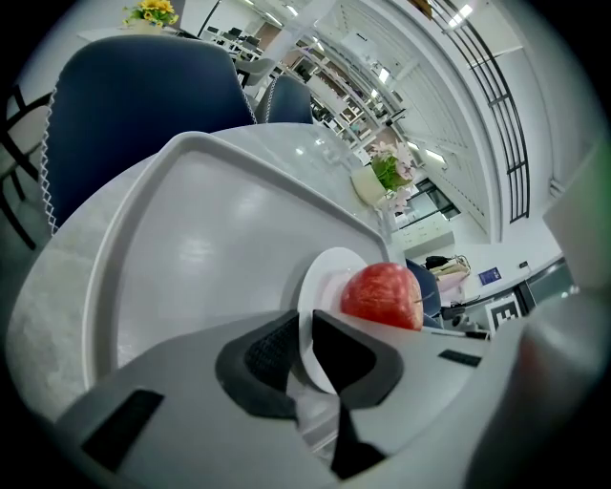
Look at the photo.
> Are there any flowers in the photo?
Yes, there are flowers.
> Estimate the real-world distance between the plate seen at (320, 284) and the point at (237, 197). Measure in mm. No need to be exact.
about 108 millimetres
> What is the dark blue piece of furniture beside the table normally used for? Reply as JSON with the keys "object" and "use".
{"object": "chair", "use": "sitting on"}
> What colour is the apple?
The apple is mostly red.
